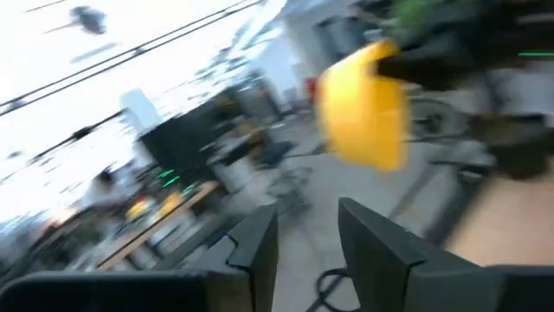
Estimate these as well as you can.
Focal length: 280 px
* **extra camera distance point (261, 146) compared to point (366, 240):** 2.8 m
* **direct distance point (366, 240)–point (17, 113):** 3.6 m
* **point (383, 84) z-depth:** 0.3 m
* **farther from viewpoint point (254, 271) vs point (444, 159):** point (444, 159)
